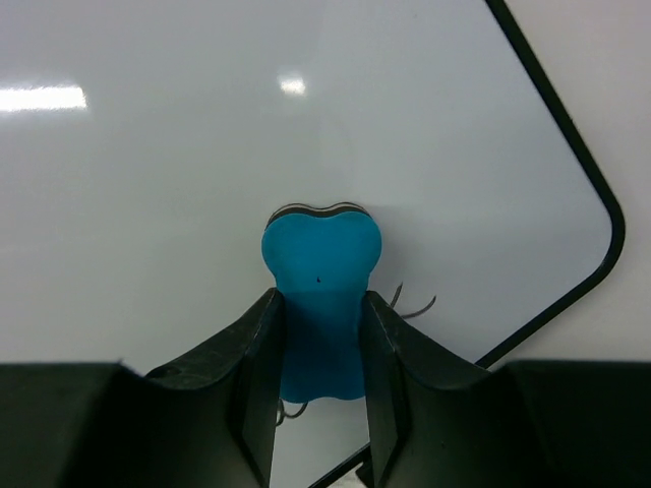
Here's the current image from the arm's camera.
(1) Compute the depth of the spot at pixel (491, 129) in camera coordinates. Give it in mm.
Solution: ~170 mm
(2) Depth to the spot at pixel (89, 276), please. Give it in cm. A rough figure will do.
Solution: ~16 cm
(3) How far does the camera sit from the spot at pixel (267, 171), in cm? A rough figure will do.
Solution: ~16 cm
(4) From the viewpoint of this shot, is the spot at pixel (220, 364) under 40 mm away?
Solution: no
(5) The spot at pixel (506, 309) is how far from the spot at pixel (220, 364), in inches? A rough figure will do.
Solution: ~6 in
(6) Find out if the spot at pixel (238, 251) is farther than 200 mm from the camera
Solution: no
